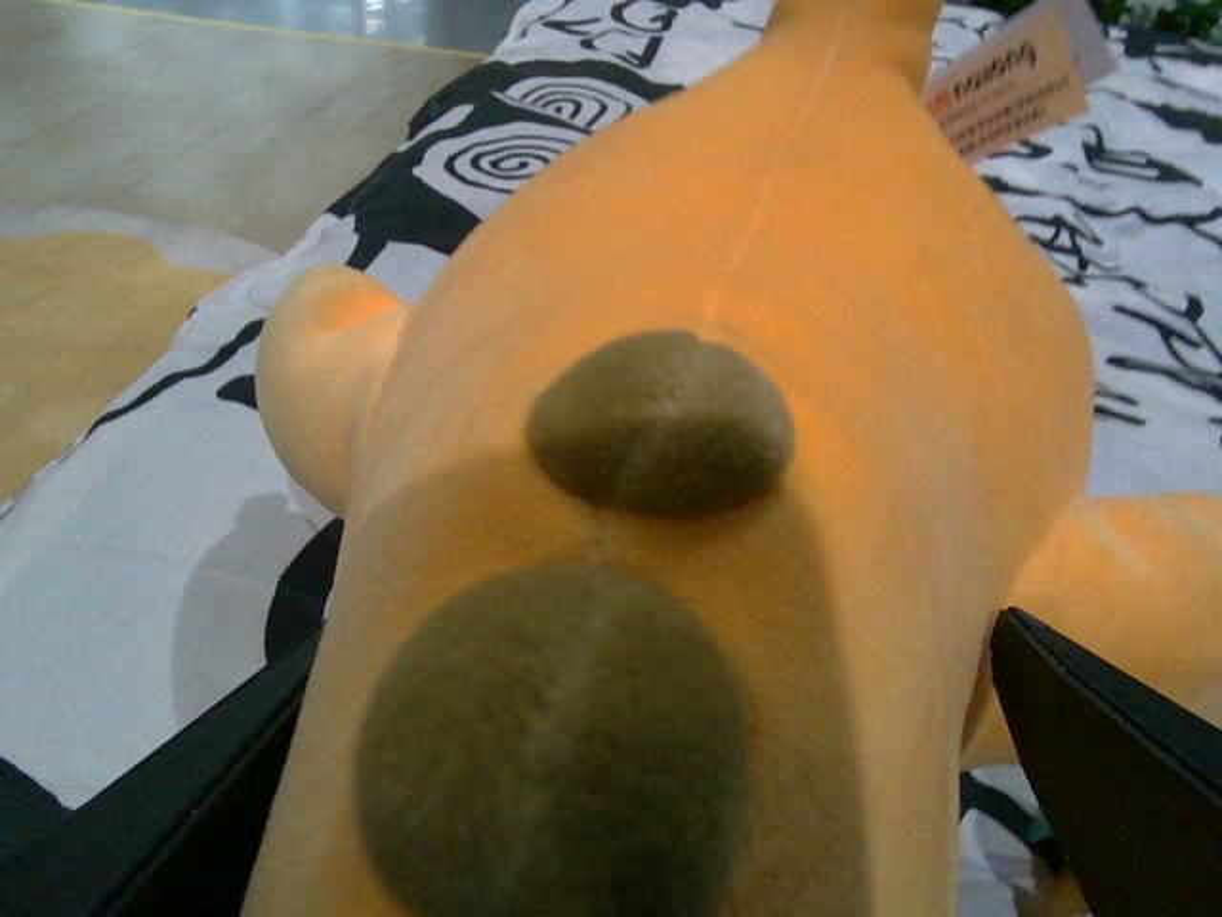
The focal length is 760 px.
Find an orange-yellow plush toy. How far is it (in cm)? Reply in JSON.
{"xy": [697, 478], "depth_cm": 6.3}
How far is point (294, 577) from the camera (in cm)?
17.6
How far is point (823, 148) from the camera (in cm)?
10.4
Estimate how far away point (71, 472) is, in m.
0.195
